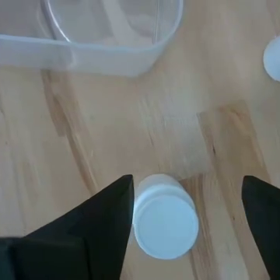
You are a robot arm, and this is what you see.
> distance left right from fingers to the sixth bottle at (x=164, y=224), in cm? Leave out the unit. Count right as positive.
-1
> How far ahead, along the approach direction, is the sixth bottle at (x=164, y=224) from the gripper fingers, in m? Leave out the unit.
0.03
